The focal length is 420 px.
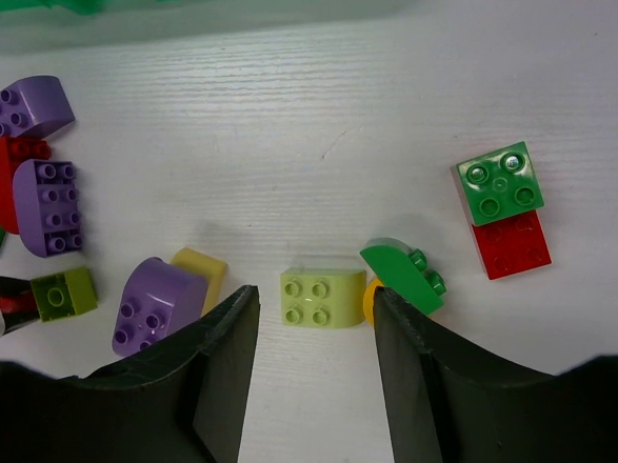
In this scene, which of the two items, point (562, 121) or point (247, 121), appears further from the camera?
point (247, 121)

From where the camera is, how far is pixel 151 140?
0.894ft

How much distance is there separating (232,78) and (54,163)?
0.437ft

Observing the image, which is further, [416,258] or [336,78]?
[336,78]

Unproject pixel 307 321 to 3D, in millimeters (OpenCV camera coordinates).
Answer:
(-1, 52, 241)

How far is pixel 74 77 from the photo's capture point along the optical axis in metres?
0.281

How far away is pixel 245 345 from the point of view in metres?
0.131

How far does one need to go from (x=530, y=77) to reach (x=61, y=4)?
269mm

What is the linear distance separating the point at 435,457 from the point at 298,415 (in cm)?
21.7

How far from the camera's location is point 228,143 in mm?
259

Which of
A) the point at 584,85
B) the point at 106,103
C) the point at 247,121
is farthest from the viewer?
the point at 106,103

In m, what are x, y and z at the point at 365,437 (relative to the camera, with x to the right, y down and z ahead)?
(0.036, 0.131, 0.261)

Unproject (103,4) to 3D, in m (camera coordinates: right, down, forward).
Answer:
(-0.133, -0.147, 0.269)

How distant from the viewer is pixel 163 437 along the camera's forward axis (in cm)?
6.3

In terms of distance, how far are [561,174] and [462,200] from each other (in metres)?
0.053

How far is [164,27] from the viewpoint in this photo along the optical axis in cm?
26.1

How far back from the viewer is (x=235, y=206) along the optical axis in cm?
26.4

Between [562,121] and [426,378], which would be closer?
[426,378]

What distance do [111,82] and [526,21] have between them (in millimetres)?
251

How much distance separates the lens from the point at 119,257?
28.9cm

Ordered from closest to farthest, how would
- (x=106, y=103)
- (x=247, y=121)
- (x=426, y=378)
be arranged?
(x=426, y=378), (x=247, y=121), (x=106, y=103)

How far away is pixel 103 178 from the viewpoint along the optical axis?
0.285 meters

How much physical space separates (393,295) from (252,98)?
0.557 feet
